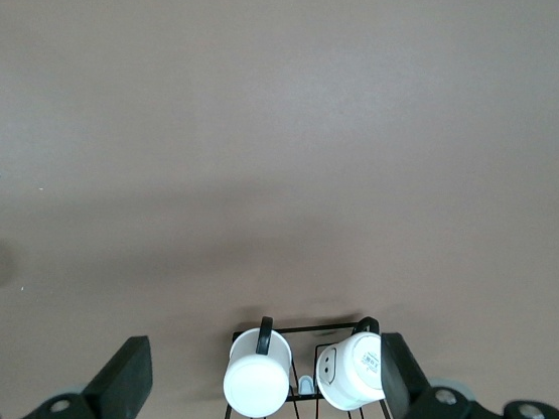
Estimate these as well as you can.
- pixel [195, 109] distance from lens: 60 centimeters.
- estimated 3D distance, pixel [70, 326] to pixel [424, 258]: 60 centimeters.
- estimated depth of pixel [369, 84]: 59 centimeters.
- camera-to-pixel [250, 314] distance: 66 centimeters.
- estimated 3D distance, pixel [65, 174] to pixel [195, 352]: 36 centimeters.
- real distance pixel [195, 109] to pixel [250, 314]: 35 centimeters.
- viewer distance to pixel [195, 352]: 67 centimeters.
